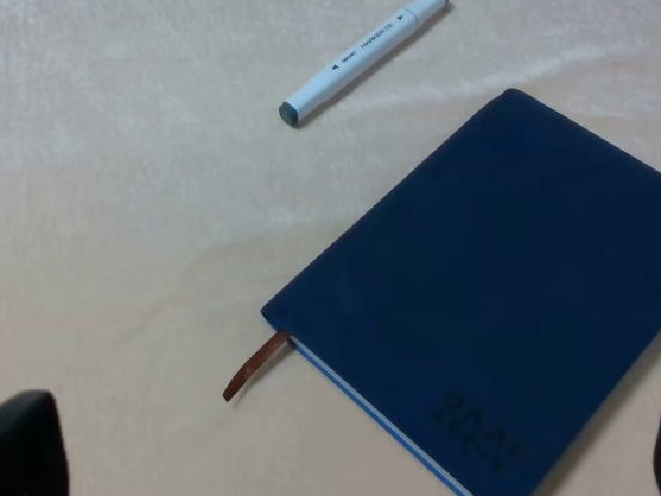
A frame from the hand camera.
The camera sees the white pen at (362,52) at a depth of 45 cm.
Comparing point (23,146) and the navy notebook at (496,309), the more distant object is point (23,146).
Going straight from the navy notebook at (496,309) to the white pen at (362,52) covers 19 cm.
